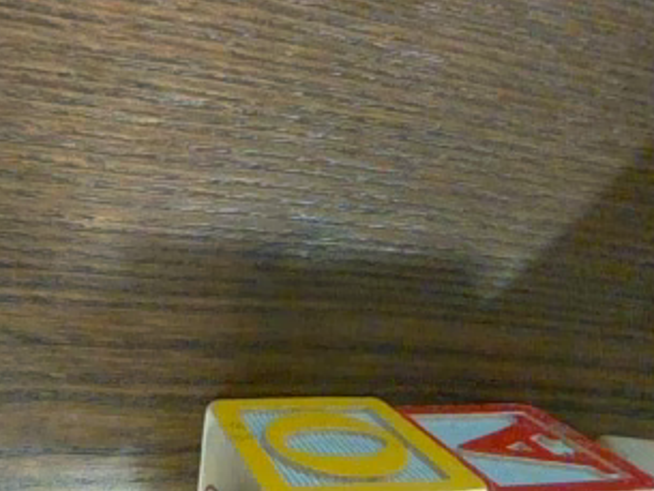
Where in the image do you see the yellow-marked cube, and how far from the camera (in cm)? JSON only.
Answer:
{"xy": [329, 479], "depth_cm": 8.6}

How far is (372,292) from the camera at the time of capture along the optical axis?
115mm

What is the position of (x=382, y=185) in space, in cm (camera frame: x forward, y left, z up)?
(11.2, -0.8, 0.9)

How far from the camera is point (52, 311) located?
0.094 meters

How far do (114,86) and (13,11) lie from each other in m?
0.016

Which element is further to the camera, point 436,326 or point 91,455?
point 436,326

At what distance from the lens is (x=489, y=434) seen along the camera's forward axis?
0.111m

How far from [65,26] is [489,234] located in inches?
2.93

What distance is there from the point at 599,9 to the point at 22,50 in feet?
0.295

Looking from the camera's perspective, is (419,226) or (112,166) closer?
(112,166)

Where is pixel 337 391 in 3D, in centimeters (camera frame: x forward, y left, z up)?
(11.6, -0.1, -2.4)

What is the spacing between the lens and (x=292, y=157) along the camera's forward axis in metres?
0.105

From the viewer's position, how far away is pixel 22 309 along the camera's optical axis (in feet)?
0.301

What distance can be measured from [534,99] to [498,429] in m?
0.053

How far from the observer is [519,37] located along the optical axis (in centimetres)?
11.7

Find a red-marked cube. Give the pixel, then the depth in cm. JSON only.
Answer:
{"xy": [511, 462], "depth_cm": 10.2}

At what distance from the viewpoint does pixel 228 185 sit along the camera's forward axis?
0.102 m

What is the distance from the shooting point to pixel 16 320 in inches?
3.61
